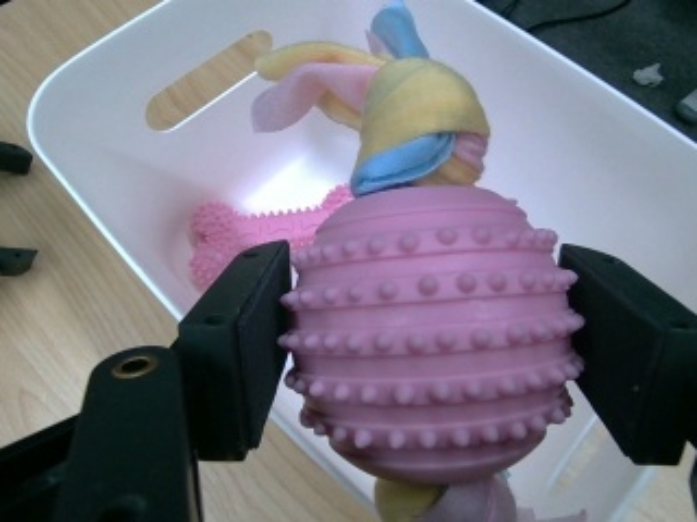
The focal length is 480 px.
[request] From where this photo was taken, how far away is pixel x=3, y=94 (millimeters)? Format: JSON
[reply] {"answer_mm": 399}
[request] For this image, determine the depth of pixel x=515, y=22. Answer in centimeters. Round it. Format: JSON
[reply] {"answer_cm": 136}
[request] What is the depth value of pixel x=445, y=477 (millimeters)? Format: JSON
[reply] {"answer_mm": 73}
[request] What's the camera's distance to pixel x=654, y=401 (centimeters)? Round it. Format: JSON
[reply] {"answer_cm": 7}
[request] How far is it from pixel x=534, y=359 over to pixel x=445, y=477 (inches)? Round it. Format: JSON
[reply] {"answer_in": 1}
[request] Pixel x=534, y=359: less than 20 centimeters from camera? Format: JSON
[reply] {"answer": true}
